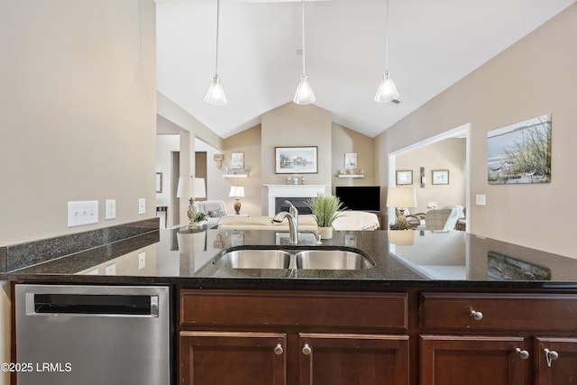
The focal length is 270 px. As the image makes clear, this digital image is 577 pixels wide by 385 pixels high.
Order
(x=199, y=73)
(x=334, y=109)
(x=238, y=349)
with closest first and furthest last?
(x=238, y=349), (x=199, y=73), (x=334, y=109)

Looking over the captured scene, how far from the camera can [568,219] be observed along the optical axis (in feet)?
6.75

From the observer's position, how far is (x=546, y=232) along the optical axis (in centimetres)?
223

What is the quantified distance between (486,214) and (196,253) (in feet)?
10.4

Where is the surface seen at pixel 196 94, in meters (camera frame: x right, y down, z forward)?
(-1.52, -1.61, 4.35)

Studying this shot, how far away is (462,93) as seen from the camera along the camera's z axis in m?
3.41

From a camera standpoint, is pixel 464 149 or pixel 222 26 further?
pixel 464 149

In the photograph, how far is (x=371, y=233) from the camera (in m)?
2.01

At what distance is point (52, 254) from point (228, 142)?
6926 mm

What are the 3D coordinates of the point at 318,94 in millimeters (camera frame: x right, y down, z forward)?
(673, -2190, 5914)

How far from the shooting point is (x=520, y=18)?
2311 mm

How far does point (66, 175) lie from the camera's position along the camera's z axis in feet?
3.99

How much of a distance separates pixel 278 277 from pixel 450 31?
3.14m

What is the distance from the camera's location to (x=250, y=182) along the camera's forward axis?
766cm

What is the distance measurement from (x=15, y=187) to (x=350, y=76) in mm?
4516

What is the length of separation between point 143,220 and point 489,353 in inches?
76.9

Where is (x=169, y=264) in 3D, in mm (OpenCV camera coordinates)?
(-494, 298, 1097)

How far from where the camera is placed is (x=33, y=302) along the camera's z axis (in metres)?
0.92

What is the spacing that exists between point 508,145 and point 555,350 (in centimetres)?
237

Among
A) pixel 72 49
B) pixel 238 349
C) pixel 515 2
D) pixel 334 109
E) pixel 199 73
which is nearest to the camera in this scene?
pixel 238 349

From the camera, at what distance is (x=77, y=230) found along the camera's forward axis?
4.26ft

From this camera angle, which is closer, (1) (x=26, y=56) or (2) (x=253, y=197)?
(1) (x=26, y=56)

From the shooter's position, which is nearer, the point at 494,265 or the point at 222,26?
the point at 494,265
